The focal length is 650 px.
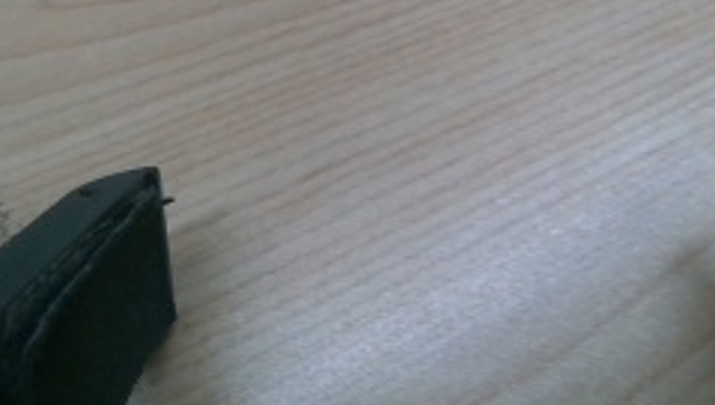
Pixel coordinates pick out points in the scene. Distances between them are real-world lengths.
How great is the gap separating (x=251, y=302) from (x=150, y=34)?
0.185 ft

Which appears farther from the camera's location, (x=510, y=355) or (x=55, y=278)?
(x=510, y=355)

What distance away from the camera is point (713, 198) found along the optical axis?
10.4 cm

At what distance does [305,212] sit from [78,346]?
0.147 feet

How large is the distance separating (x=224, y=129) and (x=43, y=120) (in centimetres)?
3.3

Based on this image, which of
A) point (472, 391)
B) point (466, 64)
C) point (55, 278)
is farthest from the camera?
point (466, 64)

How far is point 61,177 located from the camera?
0.367ft

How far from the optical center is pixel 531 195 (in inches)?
4.16

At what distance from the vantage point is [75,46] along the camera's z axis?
4.80 inches

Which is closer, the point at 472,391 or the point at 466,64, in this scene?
the point at 472,391

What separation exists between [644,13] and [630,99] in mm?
20

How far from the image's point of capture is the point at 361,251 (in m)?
0.104

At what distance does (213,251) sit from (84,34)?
0.172 ft

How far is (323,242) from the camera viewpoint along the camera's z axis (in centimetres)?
10.5

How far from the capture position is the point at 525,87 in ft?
0.372

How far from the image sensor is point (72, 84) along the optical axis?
0.389ft

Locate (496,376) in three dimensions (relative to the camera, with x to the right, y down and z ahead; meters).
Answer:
(0.020, 0.025, 0.095)

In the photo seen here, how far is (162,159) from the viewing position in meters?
0.112

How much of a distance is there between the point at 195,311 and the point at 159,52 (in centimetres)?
5.0

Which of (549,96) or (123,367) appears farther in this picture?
(549,96)

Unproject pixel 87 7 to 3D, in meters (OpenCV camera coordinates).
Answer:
(-0.052, -0.038, 0.125)

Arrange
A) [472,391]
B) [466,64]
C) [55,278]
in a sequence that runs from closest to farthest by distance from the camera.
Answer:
[55,278] → [472,391] → [466,64]

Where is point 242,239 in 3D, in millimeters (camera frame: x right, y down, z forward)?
(-18, 6, 106)
